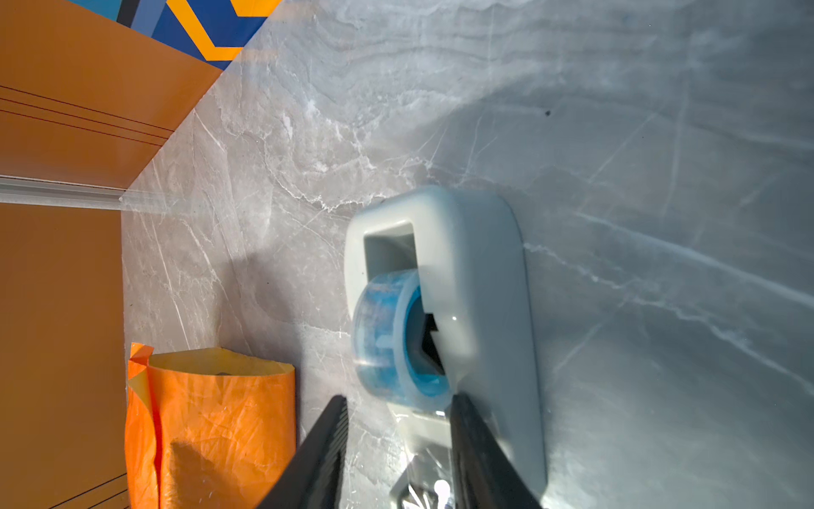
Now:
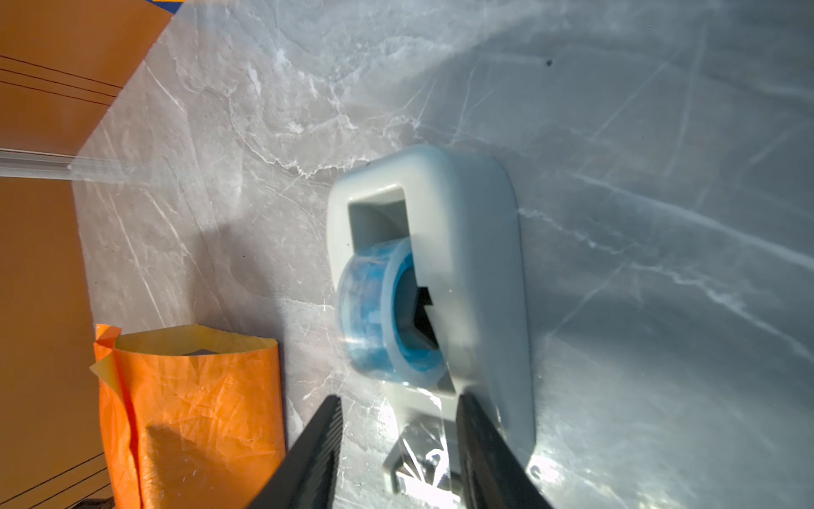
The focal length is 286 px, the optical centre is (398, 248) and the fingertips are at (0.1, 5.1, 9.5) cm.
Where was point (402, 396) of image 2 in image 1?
[411, 422]
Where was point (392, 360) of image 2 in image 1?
[402, 383]
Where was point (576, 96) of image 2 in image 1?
[573, 142]
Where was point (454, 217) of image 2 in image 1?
[458, 250]
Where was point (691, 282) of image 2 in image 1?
[695, 318]
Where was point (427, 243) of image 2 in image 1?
[433, 273]
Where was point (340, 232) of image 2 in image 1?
[356, 261]
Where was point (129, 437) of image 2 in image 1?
[154, 452]
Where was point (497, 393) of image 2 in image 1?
[503, 421]
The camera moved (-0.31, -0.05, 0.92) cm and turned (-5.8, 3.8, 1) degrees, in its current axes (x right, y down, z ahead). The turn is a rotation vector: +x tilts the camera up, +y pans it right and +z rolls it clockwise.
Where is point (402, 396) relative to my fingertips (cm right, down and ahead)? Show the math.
Match in image 1: (411, 422)
Lens distortion: small
Corrected for the turn = (411, 422) rotated by (5.8, -3.8, -1) degrees = (394, 384)
Shift in y = 384 - 396 = -12 px
Pixels from centre = 384 - 248 = 136 px
Depth = (focal length × move down - pixels from centre × move ahead) / shift = (286 × (-0.05) - 136 × 0.92) / (-12) = (-14.3 - 125.12) / (-12) = -139.42 / (-12) = 11.6 cm
Right of the camera ≈ 0.2 cm
Down from the camera ≈ 5.6 cm
From the fingertips = (right, down, depth) - fingertips = (0.2, 5.6, 11.6) - (0.1, 5.1, 9.5) = (0.1, 0.5, 2.1) cm
Between the fingers? no
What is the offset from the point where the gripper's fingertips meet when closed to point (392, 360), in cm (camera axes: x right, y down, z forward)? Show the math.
Match in image 1: (402, 383)
Lens distortion: small, but non-square pixels can throw off triangulation
Estimated depth ≈ 7.8 cm
Right of the camera ≈ -0.2 cm
Down from the camera ≈ 2.8 cm
From the fingertips = (right, down, depth) - fingertips = (-0.2, 2.8, 7.8) - (0.1, 5.1, 9.5) = (-0.3, -2.3, -1.7) cm
Between the fingers? no
